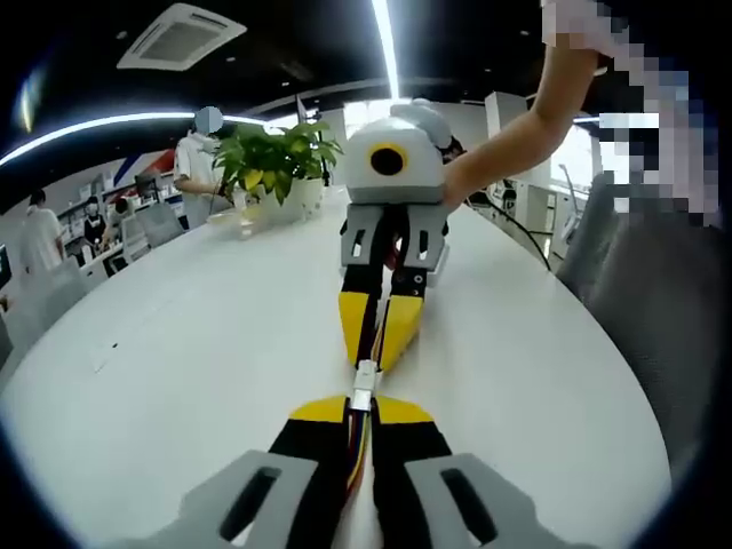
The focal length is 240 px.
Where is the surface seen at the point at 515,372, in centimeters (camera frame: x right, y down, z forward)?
(11.2, 6.5, 14.5)

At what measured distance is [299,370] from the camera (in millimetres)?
173

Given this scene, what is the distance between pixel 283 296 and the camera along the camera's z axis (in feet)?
0.92

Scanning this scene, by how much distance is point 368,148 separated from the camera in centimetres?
15.3

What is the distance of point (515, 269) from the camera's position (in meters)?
0.29

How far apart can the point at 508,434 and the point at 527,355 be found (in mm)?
76

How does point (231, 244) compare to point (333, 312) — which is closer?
point (333, 312)

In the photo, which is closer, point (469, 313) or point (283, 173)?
point (469, 313)

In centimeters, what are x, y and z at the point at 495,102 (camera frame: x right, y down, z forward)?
(238.7, -330.6, 294.2)

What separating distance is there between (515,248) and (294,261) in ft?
1.24

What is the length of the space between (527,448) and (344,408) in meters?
0.11

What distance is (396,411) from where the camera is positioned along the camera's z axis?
9.4 cm

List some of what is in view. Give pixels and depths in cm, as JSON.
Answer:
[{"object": "small white connector", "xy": [364, 383], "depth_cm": 11.8}, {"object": "potted green plant", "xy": [275, 160], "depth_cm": 52.3}, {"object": "large white desk", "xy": [172, 343], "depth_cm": 20.3}]

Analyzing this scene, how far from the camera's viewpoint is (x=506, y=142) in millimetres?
226

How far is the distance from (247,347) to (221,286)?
0.583ft

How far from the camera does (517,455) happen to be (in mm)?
89

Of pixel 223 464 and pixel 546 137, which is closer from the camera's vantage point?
pixel 223 464

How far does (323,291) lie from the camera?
0.28 m
